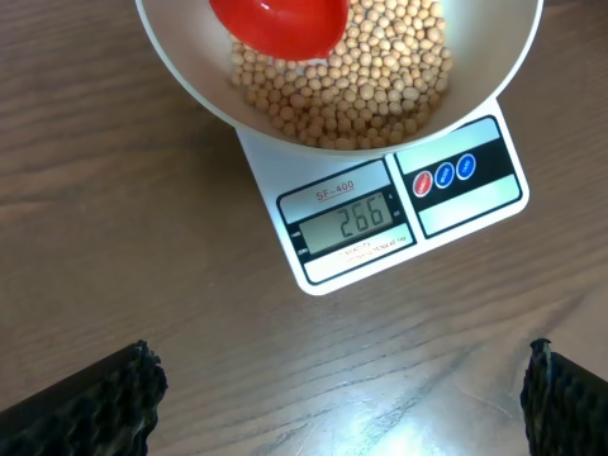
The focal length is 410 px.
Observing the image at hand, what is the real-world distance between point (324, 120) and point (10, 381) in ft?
0.776

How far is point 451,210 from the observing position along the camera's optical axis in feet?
0.787

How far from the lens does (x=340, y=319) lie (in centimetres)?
25.3

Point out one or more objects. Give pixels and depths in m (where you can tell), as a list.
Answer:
- bowl (191, 70)
- display (346, 221): 0.239 m

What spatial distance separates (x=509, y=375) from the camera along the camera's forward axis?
0.246 m

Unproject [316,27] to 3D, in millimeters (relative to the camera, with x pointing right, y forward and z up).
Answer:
(6, 204, 100)

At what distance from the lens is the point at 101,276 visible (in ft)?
0.848

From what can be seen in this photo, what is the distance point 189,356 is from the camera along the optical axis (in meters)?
0.253

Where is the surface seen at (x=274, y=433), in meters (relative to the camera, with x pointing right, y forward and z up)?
(-0.017, 0.247, -0.123)

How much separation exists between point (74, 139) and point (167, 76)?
69 mm

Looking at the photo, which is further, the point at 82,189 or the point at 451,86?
the point at 82,189

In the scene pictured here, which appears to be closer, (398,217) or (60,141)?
(398,217)

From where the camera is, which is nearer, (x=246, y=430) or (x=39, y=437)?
(x=39, y=437)

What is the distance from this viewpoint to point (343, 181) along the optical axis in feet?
0.786

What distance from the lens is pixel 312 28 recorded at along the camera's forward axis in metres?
0.204

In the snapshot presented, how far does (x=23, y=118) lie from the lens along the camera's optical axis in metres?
0.268

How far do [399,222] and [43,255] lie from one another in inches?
8.38

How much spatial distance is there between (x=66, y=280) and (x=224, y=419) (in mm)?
125
